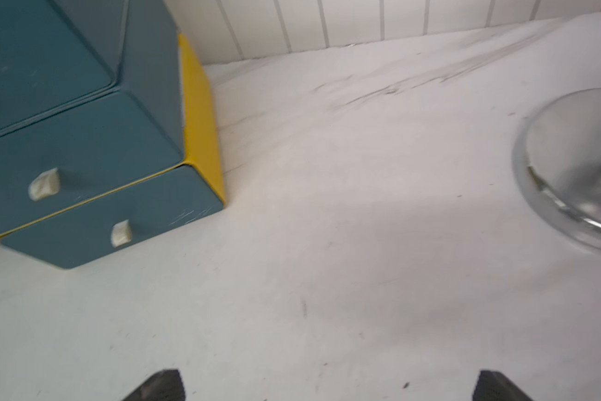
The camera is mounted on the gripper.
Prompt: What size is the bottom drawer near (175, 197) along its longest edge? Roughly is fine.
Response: 18 centimeters

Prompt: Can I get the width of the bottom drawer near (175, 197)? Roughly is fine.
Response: 5 centimeters

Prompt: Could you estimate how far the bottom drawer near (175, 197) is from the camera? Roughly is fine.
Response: 29 centimeters

